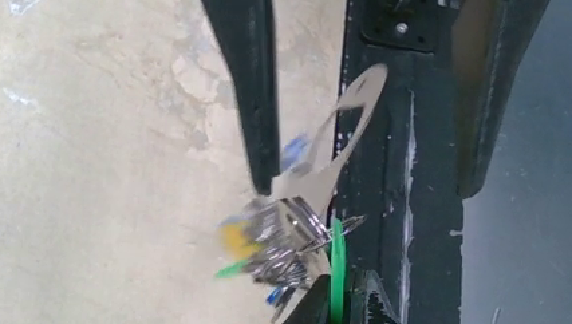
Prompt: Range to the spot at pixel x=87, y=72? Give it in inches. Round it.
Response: 18 in

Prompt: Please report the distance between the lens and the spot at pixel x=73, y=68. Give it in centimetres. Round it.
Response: 46 cm

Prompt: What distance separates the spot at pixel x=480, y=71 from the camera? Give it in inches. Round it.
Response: 6 in

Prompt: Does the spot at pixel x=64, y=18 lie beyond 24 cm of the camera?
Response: yes

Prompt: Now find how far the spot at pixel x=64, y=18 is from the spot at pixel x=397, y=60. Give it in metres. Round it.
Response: 0.27 m

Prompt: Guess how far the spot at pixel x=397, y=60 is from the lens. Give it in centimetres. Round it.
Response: 50 cm

